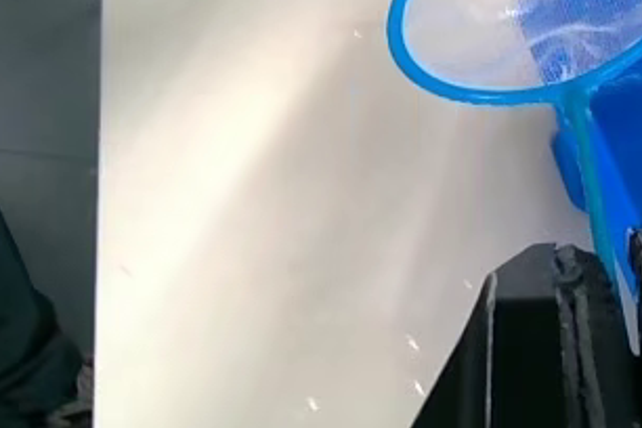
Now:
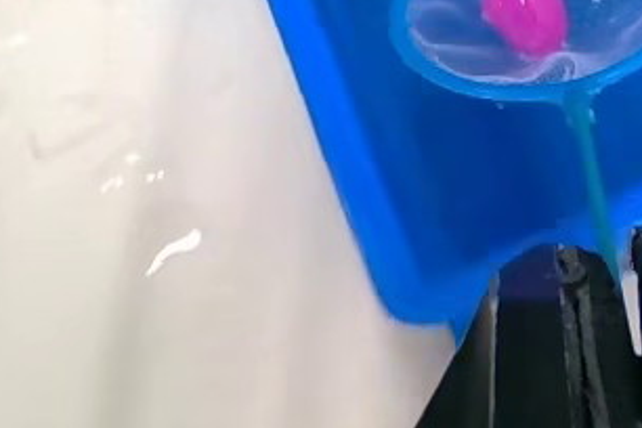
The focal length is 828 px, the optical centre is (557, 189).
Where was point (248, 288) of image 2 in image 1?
out of view
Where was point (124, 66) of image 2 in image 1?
out of view
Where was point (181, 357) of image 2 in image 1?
out of view
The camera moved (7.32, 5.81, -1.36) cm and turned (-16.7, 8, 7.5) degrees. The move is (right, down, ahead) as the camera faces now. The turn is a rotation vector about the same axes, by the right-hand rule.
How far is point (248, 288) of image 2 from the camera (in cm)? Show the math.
In image 1: out of view, so can't triangulate
Estimated depth ≈ 26.1 cm
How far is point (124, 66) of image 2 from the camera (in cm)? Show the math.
In image 1: out of view, so can't triangulate
Estimated depth ≈ 29.5 cm
